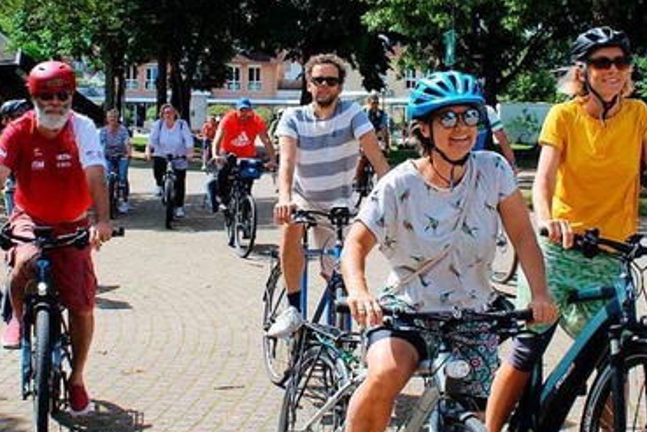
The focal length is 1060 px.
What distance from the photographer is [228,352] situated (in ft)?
25.7

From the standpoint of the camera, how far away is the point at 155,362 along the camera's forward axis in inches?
294

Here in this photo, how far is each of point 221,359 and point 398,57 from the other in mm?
40677

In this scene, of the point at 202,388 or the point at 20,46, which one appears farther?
the point at 20,46

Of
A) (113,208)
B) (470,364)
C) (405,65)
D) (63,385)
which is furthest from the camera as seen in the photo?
(405,65)

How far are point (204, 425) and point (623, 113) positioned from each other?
2794 mm

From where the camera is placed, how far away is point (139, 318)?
915cm

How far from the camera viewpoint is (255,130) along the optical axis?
1466cm

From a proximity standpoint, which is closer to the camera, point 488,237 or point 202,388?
point 488,237

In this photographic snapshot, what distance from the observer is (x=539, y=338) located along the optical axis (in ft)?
15.0

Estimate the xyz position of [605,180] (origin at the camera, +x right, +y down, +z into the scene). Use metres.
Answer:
(1.25, -0.16, 4.85)

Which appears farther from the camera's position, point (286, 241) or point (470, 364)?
point (286, 241)

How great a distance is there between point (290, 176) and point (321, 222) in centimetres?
39

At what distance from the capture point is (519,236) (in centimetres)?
398

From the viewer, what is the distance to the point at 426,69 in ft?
145

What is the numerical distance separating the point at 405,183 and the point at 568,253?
4.36ft

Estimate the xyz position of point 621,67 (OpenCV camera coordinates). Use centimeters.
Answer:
(131, -65, 478)

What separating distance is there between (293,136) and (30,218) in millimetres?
1766

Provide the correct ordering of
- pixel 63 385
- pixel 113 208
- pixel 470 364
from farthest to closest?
pixel 113 208, pixel 63 385, pixel 470 364

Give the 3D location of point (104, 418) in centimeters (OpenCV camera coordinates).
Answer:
(-125, 116, 604)

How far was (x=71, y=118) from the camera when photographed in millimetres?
5831

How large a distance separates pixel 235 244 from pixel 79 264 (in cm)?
860

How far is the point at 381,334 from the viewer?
3640 mm
